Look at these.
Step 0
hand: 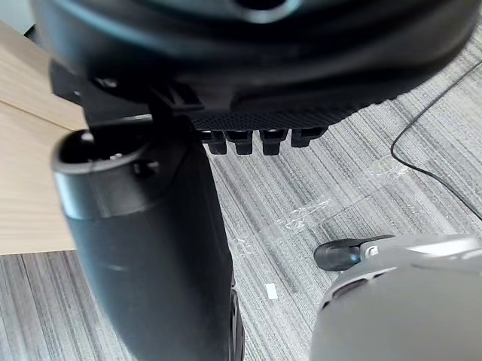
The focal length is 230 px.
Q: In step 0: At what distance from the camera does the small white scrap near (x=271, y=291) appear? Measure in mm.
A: Approximately 599 millimeters
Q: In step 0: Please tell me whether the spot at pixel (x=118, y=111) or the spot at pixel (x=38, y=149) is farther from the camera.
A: The spot at pixel (x=38, y=149)
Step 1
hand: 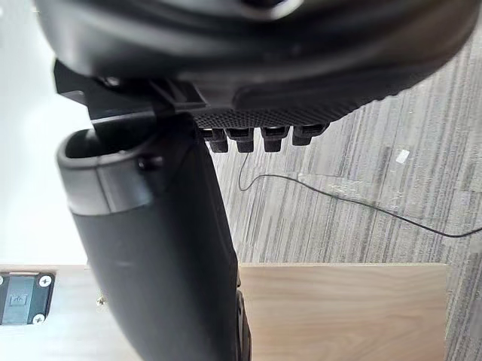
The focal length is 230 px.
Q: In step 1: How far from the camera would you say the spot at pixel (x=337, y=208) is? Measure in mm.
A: Approximately 872 millimeters
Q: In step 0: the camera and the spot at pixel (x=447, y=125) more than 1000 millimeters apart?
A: No
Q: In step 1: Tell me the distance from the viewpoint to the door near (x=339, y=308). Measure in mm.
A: Approximately 324 millimeters
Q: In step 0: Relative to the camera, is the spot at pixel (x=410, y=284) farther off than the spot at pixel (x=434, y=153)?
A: No
